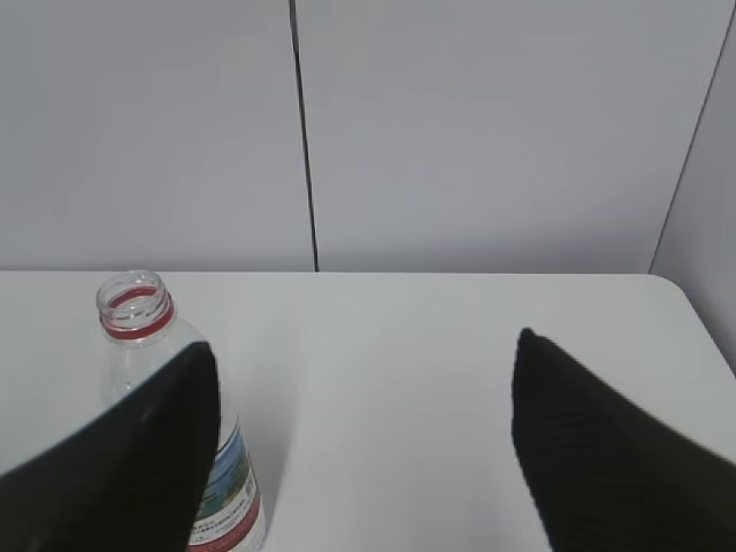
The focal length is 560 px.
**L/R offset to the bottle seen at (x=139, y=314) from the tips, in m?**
0.098m left

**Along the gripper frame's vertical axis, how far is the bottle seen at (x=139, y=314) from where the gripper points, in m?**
0.055m down

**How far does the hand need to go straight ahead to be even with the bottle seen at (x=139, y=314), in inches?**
Approximately 4.8in

